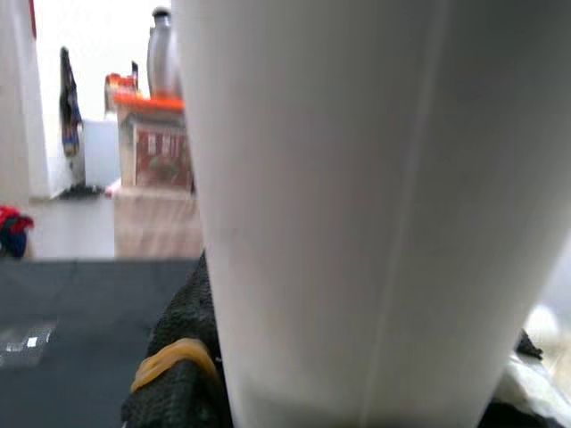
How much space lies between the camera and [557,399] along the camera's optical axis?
0.061m

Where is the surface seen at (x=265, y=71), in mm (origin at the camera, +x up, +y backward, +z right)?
(16, -43, -2)

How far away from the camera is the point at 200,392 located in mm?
65

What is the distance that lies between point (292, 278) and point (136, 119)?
1.139m

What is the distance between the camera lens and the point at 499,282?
5.1 cm

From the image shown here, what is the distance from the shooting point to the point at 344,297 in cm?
5.2

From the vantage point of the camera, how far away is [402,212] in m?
0.046

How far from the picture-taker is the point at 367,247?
0.048 m

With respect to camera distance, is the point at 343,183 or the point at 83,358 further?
the point at 83,358

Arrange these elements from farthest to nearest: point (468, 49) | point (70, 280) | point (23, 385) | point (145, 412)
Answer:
point (70, 280), point (23, 385), point (145, 412), point (468, 49)

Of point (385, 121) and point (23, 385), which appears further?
point (23, 385)

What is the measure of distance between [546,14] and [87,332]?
50.6 cm

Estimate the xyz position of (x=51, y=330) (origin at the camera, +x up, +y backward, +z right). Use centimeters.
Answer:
(-14.8, -43.0, -28.1)

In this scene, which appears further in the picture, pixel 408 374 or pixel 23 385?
pixel 23 385

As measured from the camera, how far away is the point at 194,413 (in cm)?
6.2

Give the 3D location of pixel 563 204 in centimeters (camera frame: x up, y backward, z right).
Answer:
(0.0, -4.8, 3.7)

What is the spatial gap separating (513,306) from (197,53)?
0.058 m

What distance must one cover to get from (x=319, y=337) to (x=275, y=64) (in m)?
0.040

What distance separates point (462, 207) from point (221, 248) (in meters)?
0.035

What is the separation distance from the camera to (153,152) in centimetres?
109.5

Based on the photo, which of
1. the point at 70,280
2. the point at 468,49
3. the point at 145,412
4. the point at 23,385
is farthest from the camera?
the point at 70,280

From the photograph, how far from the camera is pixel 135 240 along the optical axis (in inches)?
43.40
